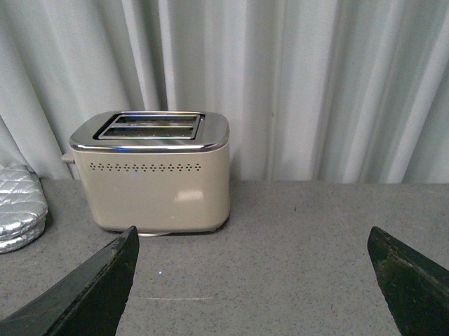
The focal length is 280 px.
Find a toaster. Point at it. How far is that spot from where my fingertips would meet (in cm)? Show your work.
Where the fingertips would meet: at (246, 234), depth ≈ 10.0 cm
Toaster: at (153, 168), depth ≈ 42.2 cm
Forward = object depth - fingertip depth = 42.2 - 10.0 = 32.2 cm
Right of the fingertips ≈ -11.6 cm
Down from the fingertips ≈ -2.7 cm
Total distance = sqrt(forward^2 + right^2 + down^2) = sqrt(32.2^2 + (-11.6)^2 + (-2.7)^2) = 34.3 cm
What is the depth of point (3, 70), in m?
0.531
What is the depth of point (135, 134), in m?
0.446
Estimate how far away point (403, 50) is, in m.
0.537
